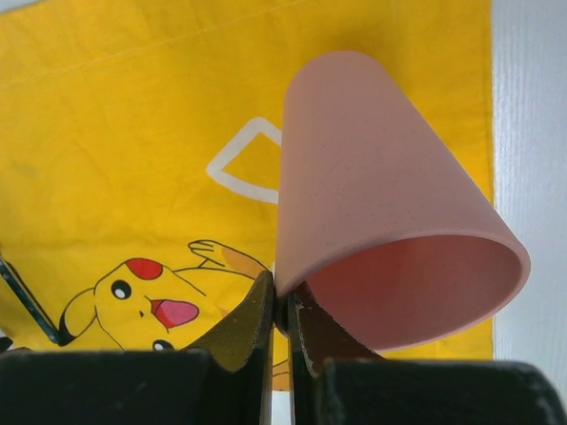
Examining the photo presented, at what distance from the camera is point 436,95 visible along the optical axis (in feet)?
0.747

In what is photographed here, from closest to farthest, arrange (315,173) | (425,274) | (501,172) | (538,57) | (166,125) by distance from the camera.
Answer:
(315,173), (425,274), (538,57), (501,172), (166,125)

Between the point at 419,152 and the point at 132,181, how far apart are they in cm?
25.1

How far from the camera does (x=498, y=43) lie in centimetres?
20.8

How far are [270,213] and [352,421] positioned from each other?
26.7cm

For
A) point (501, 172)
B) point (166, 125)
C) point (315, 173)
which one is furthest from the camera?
point (166, 125)

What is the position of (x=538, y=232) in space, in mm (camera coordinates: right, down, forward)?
(178, 14, 253)

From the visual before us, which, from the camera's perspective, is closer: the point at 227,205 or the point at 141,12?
the point at 141,12

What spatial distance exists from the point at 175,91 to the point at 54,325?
34.6 centimetres

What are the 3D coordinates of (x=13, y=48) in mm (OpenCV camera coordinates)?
(-198, -121, 279)

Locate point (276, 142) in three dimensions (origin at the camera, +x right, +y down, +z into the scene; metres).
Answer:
(-0.005, -0.049, 0.266)

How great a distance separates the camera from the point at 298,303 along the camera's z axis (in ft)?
0.337

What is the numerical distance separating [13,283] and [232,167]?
317 millimetres

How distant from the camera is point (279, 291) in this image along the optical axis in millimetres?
116

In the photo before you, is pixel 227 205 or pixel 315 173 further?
pixel 227 205

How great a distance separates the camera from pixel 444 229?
0.099m

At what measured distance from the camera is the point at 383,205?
0.358 feet

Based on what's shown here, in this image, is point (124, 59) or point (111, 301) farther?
point (111, 301)

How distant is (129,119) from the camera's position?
0.933 feet

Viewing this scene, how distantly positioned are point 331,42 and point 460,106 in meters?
0.088

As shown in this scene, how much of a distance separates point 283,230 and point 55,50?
0.246 meters

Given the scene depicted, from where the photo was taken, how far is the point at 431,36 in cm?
21.3

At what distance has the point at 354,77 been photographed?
182 millimetres
